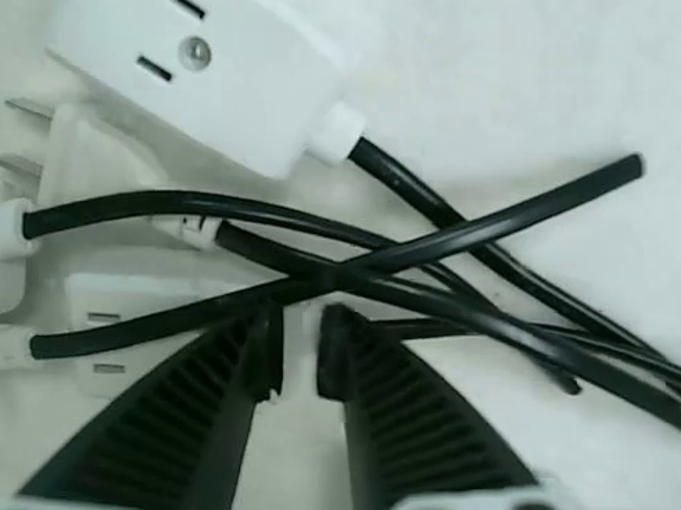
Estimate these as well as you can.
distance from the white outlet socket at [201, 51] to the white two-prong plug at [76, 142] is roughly 3.4 centimetres
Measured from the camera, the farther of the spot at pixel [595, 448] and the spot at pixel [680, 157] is the spot at pixel [595, 448].
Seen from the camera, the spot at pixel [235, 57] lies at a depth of 10.3 centimetres.
